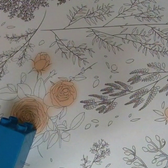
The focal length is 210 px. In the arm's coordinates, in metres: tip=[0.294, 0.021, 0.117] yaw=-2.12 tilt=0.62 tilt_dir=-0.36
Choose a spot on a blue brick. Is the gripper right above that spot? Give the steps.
Blue brick: at (9, 148)
Spot straight below the gripper: (96, 129)
Gap right in the picture: about -0.071 m
Gap up in the picture: about -0.012 m
Picture right, in the arm's axes = (cos(yaw), sin(yaw)) = (cos(-2.12), sin(-2.12)) = (-0.522, -0.853)
Picture up, in the arm's axes = (-sin(yaw), cos(yaw)) = (0.853, -0.522)
Move = gap right * picture right + gap up * picture up = -0.071 * (-0.522, -0.853) + (-0.012) * (0.853, -0.522) = (0.027, 0.067) m
Target = tip + move = (0.294, 0.021) + (0.027, 0.067) = (0.321, 0.088) m
Distance to move = sqrt(0.027^2 + 0.067^2) = 0.072 m
Lined up (within 0.02 m)? 0.072 >= 0.02, so no
